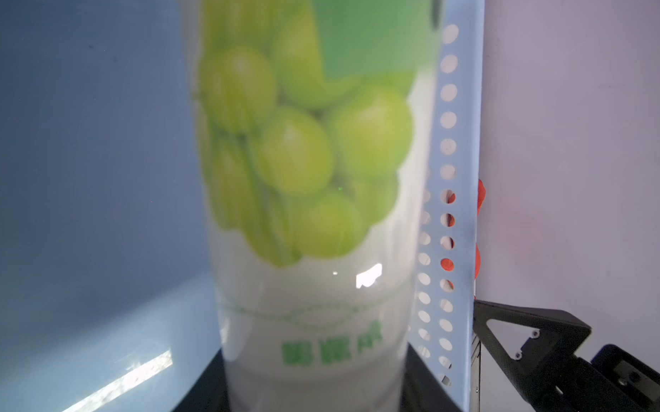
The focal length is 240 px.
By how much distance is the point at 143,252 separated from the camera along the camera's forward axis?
0.371ft

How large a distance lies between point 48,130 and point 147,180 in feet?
0.118

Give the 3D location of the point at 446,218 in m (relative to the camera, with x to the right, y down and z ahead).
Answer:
(0.080, 0.008, 0.168)

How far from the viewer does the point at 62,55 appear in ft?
0.295

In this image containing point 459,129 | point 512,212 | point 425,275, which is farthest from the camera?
point 512,212

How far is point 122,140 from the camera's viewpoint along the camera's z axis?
10.5 centimetres

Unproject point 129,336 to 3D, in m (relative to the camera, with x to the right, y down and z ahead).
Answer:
(-0.096, 0.058, 0.112)

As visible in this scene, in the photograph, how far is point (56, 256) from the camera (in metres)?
0.094

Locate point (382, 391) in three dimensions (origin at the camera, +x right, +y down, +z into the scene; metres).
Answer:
(0.013, 0.045, 0.063)

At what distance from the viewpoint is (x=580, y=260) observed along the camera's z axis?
396 mm

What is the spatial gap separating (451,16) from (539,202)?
40.6 cm

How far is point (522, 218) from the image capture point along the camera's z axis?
43.7 centimetres

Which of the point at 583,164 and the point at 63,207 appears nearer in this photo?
the point at 63,207

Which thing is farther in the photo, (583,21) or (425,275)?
(583,21)

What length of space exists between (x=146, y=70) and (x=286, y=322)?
0.123 metres

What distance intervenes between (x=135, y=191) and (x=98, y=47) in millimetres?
58

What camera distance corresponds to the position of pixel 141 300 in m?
0.114

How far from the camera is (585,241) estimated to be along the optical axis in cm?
38.7

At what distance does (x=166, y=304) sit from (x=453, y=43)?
20.9 centimetres

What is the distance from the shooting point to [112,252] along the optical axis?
0.345 feet

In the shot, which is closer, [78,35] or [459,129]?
[78,35]

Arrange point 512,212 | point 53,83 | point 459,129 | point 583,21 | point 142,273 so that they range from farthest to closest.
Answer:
point 512,212, point 583,21, point 459,129, point 142,273, point 53,83

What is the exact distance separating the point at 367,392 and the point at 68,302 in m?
0.125
